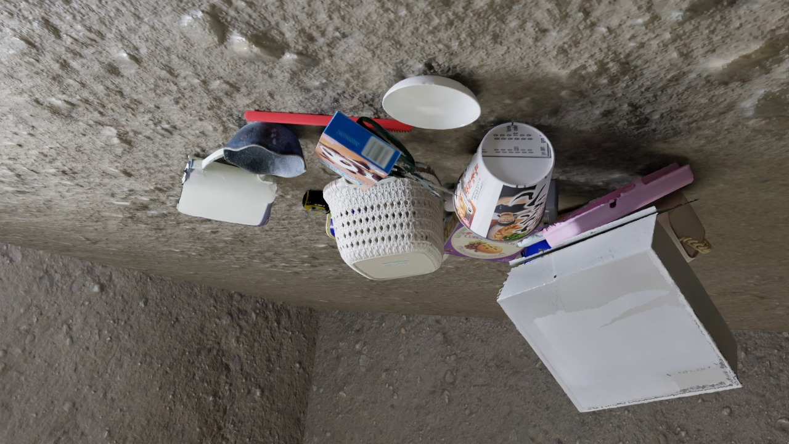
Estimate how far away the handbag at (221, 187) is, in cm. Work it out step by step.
Opposite edges: (181, 179), (274, 200)
True size ≈ 15.4 cm
Apparent size = √((274 - 181)² + (200 - 179)²) = 95 px
Focal length ≈ 570 px
Distance from the camera = focal length · true size / apparent size = 570 · 15.4 / 95 = 92.4 cm
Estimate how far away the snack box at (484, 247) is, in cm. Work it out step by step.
Opposite edges: (445, 238), (522, 248)
True size ≈ 13.9 cm
Apparent size = √((522 - 445)² + (248 - 238)²) = 78 px
Distance from the camera = focal length · true size / apparent size = 570 · 13.9 / 78 = 101.6 cm
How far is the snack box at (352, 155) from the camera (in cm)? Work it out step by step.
Opposite edges: (322, 133), (387, 176)
True size ≈ 9.6 cm
Apparent size = √((387 - 322)² + (176 - 133)²) = 78 px
Distance from the camera = focal length · true size / apparent size = 570 · 9.6 / 78 = 70.2 cm
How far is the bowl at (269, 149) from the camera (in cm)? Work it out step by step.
Opposite edges: (222, 148), (304, 158)
True size ≈ 10.9 cm
Apparent size = √((304 - 222)² + (158 - 148)²) = 83 px
Distance from the camera = focal length · true size / apparent size = 570 · 10.9 / 83 = 74.9 cm
